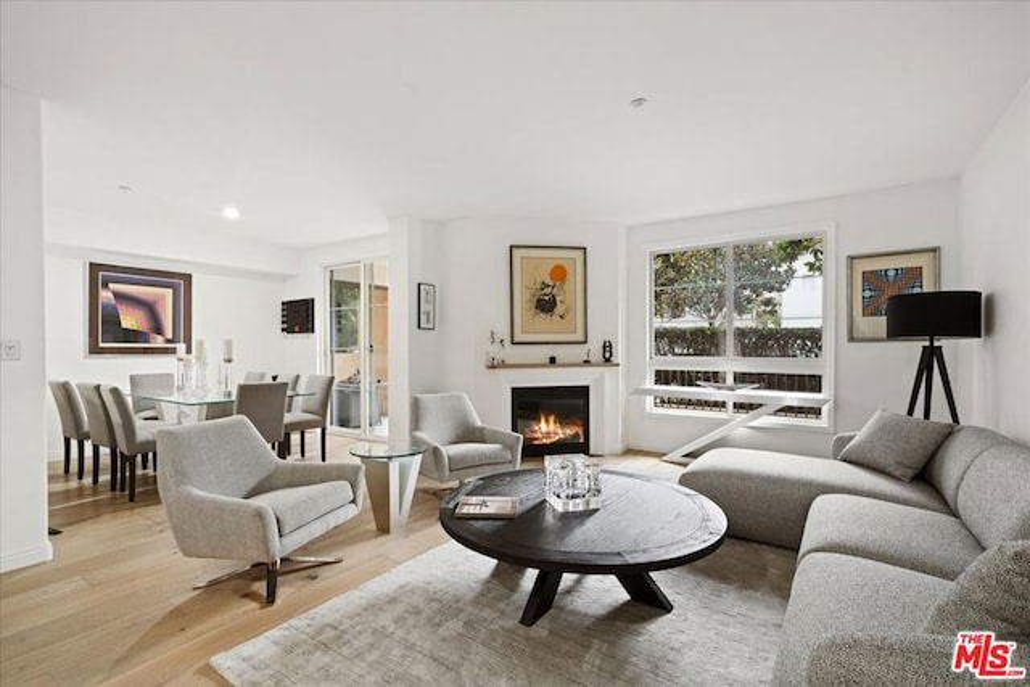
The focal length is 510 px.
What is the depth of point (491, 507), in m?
2.372
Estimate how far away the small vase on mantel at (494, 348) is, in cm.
535.2
